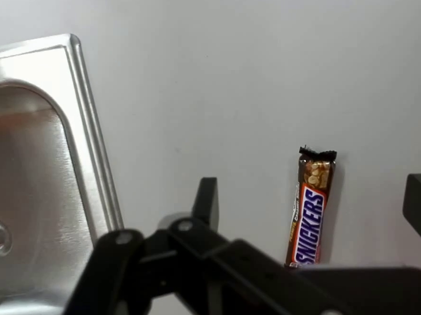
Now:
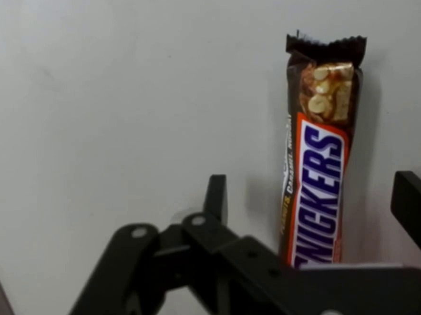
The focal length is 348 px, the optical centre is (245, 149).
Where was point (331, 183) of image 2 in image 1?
[317, 217]
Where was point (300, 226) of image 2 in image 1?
[300, 238]
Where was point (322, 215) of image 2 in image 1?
[311, 233]
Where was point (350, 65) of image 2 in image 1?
[328, 163]
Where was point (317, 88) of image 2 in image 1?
[312, 172]
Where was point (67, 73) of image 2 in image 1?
[188, 152]
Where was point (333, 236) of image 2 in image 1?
[316, 243]
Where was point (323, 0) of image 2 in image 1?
[318, 128]
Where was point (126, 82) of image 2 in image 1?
[217, 158]
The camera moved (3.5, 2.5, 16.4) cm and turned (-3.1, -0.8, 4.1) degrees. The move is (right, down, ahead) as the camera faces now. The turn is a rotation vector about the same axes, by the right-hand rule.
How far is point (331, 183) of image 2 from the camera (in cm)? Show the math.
Same point in image 1: (317, 217)
Lens distortion: small
Without the rotation = (317, 217) rotated by (3.1, 0.8, -4.1) degrees = (325, 192)
Parallax in y = 192 − 183 = 9 px, too small to triangulate
Estimated depth ≈ 15.4 cm
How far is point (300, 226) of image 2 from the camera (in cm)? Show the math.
Same point in image 1: (300, 238)
Lens distortion: small
Without the rotation = (300, 238) rotated by (3.1, 0.8, -4.1) degrees = (310, 214)
Parallax in y = 214 − 226 = -12 px
Pixels from centre = 214 − 149 = 65 px
Depth = (focal length × move down − pixels from centre × move ahead) / parallax = (348 × 2.5 − 65 × 16.4) / (-12) = (870 − 1066) / (-12) = -196 / (-12) = 16.3 cm
